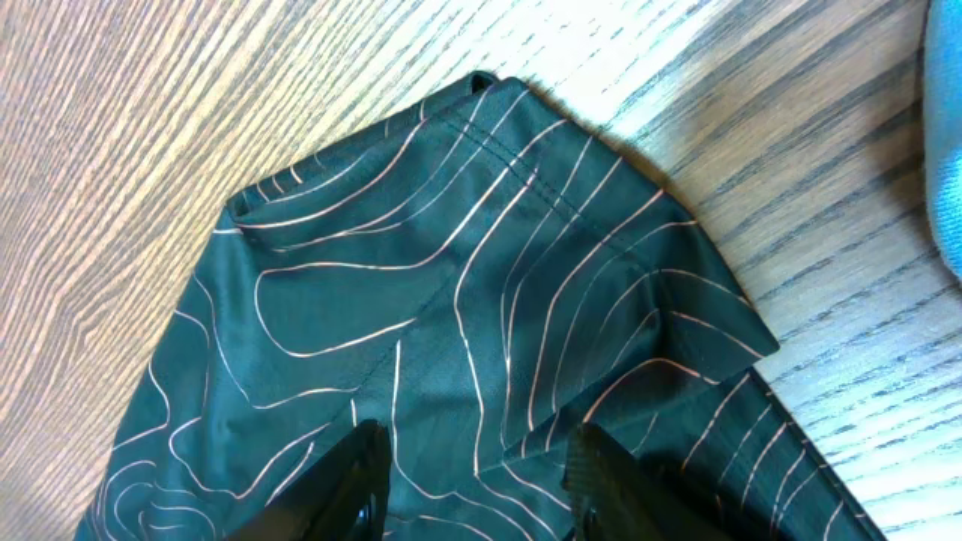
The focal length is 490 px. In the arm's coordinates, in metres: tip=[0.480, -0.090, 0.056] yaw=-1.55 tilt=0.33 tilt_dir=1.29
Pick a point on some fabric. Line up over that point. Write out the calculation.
Fabric: pixel (459, 286)
Spot straight below the gripper: (537, 326)
Gap right in the picture ≈ -0.026 m
Gap up in the picture ≈ 0.009 m
Picture right, in the arm's axes = (cos(yaw), sin(yaw)) = (cos(-1.55), sin(-1.55)) = (0.021, -1.000)
Picture up, in the arm's axes = (-sin(yaw), cos(yaw)) = (1.000, 0.021)
Move = gap right * picture right + gap up * picture up = -0.026 * (0.021, -1.000) + 0.009 * (1.000, 0.021) = (0.008, 0.026) m
New position = tip + move = (0.480, -0.090) + (0.008, 0.026) = (0.488, -0.064) m
Length of the move = sqrt(0.008^2 + 0.026^2) = 0.027 m
Lined up already (within 0.02 m)? 0.027 >= 0.02, so no
